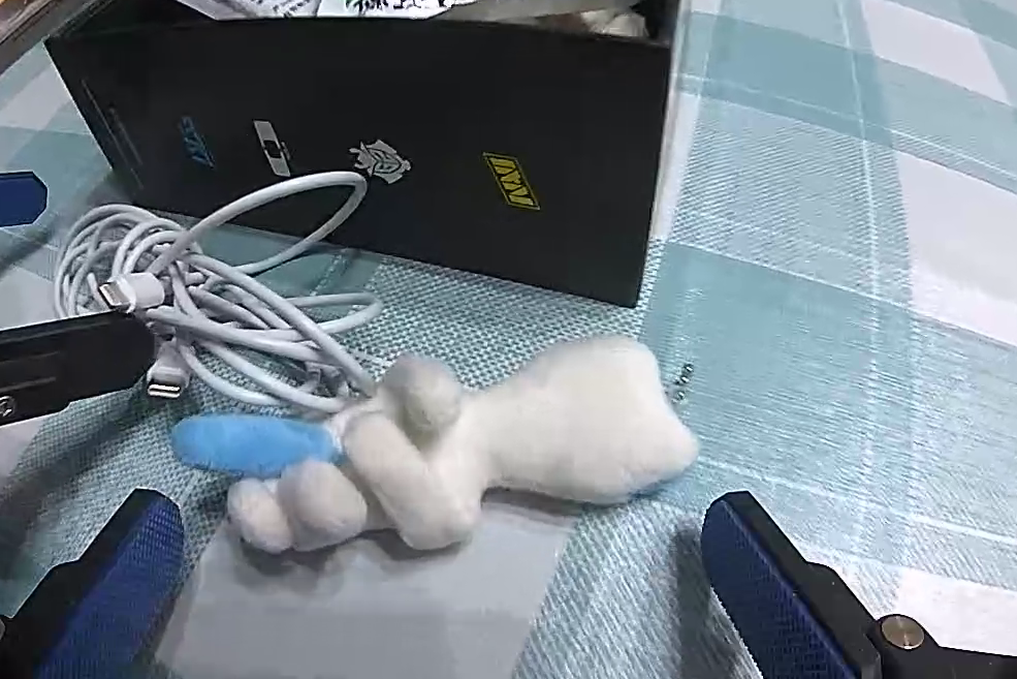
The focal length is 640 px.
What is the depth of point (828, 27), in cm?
23.1
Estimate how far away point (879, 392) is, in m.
0.130
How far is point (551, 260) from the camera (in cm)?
15.4
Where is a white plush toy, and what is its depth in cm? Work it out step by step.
Position in the image: (581, 425)
Opposite edges: (413, 356), (460, 542)
Size in pixels = √((460 - 413)² + (542 - 356)²) = 192 px
Actual size ≈ 3.5 cm
Distance = focal length × actual size / size in pixels = 640 × 3.5 / 192 = 11.7 cm
